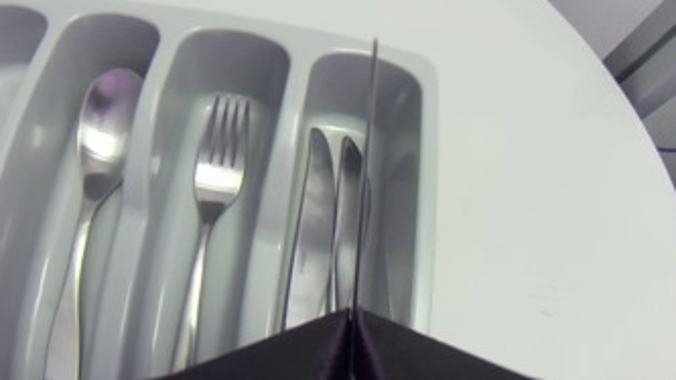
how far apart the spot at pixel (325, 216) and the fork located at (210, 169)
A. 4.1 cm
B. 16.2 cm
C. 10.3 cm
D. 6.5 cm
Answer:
D
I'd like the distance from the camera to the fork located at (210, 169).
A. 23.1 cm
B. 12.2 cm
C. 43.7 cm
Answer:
A
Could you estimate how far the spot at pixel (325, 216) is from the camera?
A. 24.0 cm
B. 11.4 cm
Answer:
A
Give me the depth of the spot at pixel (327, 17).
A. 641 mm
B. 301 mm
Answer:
B
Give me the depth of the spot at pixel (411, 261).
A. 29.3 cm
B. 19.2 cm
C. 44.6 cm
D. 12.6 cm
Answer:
B
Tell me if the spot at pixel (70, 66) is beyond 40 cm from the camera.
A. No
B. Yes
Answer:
A
